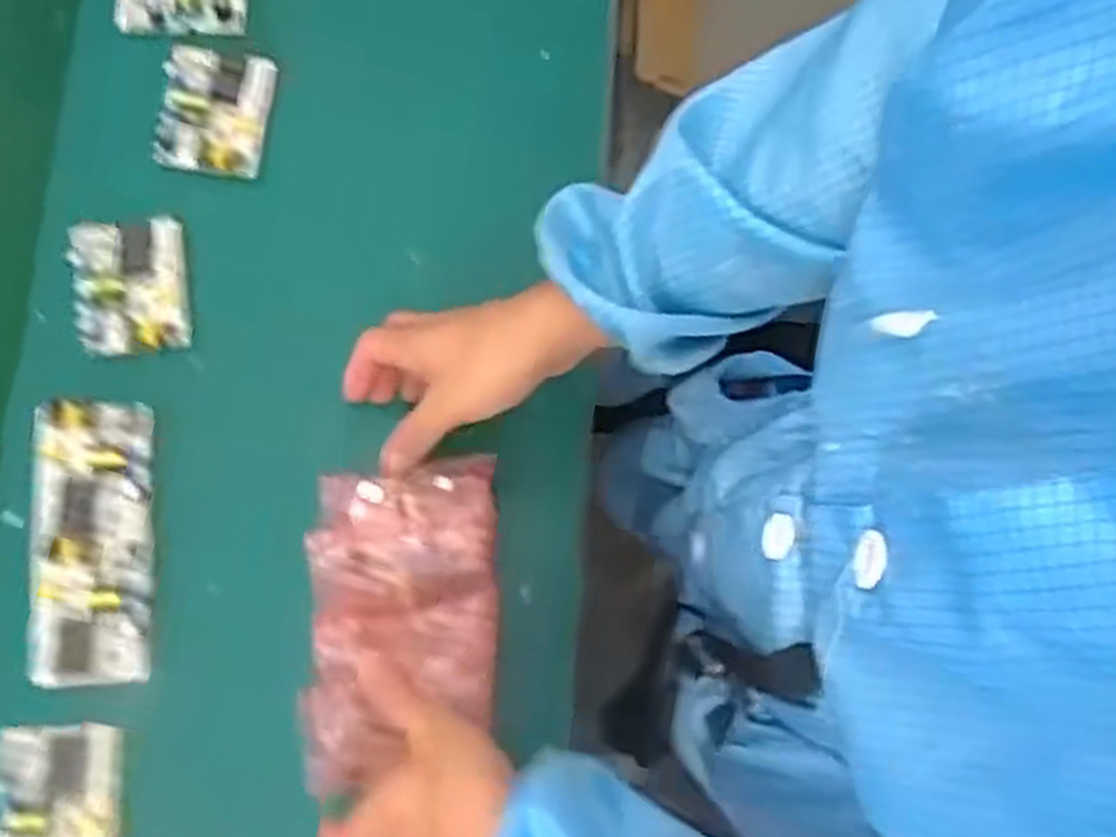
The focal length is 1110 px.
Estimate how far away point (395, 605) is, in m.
0.597
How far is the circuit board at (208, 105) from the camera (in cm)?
71.0
